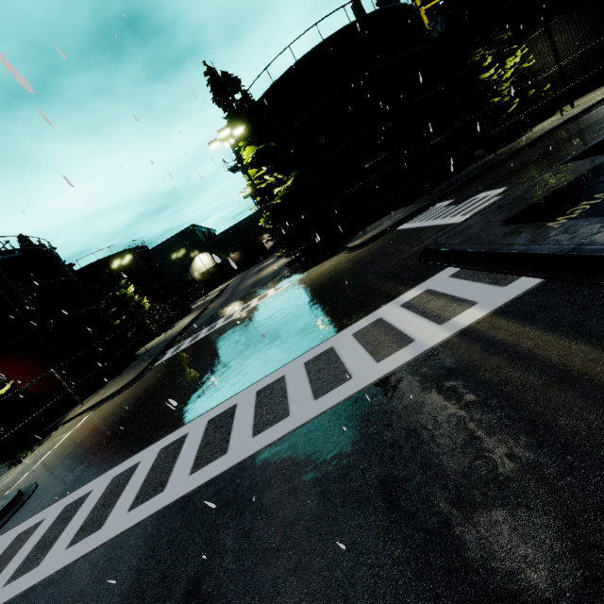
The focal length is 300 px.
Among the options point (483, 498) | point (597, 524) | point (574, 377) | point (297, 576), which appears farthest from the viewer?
point (574, 377)

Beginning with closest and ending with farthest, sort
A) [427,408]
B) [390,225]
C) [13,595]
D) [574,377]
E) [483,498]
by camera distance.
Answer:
[483,498] < [574,377] < [427,408] < [13,595] < [390,225]

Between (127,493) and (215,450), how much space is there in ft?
7.58

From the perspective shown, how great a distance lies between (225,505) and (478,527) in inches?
137

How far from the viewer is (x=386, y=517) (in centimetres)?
310

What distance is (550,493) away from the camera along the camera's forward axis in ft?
8.36

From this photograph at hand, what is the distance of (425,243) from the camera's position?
37.1ft

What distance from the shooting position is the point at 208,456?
6.07 metres

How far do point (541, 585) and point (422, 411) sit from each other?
2.06m

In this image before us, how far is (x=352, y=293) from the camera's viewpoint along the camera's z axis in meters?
10.7

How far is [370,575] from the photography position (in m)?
2.72

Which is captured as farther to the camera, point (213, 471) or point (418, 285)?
point (418, 285)

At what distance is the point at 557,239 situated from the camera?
575 cm

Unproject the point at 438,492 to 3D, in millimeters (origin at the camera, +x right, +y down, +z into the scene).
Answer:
(1376, 1919, 3047)

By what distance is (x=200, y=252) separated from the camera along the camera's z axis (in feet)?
243

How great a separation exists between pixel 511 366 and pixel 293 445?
11.1ft

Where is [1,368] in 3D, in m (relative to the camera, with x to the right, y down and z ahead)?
(-19.72, 4.36, 19.81)

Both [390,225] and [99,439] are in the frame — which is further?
[390,225]

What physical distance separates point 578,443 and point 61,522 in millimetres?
9806

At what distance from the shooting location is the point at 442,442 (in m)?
3.53

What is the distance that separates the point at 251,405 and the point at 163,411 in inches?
194

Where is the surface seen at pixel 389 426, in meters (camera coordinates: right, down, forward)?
(1.21, 1.72, 4.19)

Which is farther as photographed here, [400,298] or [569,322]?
[400,298]
